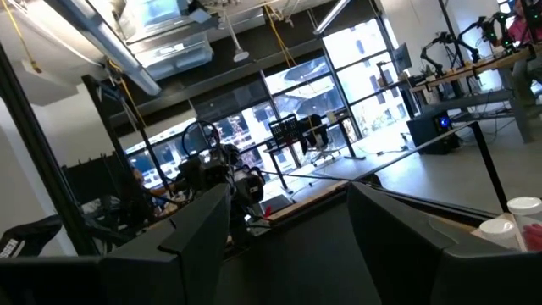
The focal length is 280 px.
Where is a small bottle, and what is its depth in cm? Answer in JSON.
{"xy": [523, 206], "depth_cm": 26.9}
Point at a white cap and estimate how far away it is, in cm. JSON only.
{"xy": [497, 230], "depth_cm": 24.9}
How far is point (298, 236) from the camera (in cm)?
68.0
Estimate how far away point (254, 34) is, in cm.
477.0
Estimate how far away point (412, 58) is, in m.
4.38
